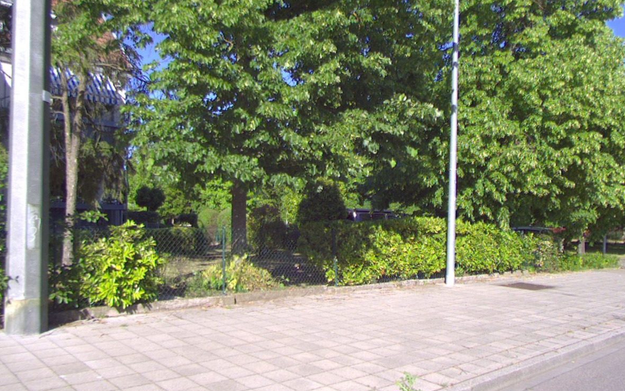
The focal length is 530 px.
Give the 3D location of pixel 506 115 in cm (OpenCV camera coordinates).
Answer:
(482, -190, 1359)

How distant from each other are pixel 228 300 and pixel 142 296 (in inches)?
54.6

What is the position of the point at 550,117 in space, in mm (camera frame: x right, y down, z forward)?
(5724, -1783, 13196)

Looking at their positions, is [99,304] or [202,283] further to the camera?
[202,283]

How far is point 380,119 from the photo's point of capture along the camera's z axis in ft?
27.4

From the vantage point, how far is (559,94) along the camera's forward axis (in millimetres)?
13032

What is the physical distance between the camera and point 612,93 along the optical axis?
12.9 metres

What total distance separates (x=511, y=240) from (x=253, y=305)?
8.77 m

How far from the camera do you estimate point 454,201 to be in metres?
12.1

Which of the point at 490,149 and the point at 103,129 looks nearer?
the point at 103,129

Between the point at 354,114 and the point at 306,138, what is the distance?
49.4 inches

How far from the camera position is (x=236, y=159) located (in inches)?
281

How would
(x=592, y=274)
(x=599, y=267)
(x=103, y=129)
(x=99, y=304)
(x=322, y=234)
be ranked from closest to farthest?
(x=99, y=304), (x=322, y=234), (x=103, y=129), (x=592, y=274), (x=599, y=267)

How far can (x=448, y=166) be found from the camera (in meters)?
13.2

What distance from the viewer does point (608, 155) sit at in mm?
13966

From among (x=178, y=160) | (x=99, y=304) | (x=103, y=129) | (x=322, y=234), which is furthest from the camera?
(x=103, y=129)

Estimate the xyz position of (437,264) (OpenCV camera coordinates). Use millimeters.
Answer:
(2782, 1488, 11974)

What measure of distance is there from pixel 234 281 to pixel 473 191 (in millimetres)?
7490

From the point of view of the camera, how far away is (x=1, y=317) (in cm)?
591

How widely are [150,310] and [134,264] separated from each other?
662 mm

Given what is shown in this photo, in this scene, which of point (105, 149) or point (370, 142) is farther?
point (105, 149)

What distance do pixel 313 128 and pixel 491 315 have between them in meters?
3.81

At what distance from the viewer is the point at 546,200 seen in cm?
1527
